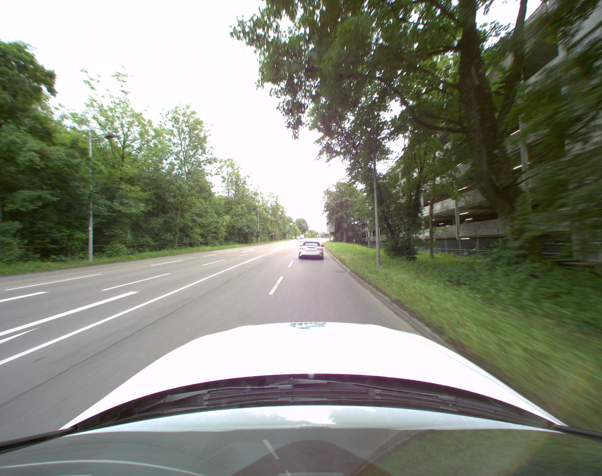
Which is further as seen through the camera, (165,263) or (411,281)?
(165,263)

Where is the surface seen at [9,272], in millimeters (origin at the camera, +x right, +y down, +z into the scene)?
(-12716, 1536, 9672)

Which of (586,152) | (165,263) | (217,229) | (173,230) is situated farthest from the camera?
(217,229)

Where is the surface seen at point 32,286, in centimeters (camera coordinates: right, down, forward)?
(-902, 162, 744)

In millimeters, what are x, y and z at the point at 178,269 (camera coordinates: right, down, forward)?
(-6208, 1596, 11056)

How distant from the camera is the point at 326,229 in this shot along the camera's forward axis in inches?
2071

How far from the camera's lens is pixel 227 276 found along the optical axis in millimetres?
9189

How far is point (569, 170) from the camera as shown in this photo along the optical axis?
11.5 feet

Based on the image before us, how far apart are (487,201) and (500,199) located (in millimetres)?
295

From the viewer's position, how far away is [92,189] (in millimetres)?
13856

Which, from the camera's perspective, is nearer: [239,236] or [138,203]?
[138,203]

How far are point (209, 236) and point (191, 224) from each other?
5227 millimetres

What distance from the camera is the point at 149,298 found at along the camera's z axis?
19.4ft

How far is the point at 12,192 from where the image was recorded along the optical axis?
1210 centimetres

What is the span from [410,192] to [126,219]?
20455 mm

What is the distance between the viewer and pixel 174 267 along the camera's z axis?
468 inches

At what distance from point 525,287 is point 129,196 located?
21.6 metres

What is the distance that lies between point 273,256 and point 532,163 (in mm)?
15714

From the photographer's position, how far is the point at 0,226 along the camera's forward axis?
32.8ft

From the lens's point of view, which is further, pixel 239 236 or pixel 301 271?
pixel 239 236

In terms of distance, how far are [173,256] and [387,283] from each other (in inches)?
762

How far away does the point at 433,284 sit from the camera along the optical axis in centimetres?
527

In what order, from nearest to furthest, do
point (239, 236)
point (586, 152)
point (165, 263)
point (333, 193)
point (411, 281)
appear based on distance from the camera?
1. point (586, 152)
2. point (411, 281)
3. point (165, 263)
4. point (239, 236)
5. point (333, 193)
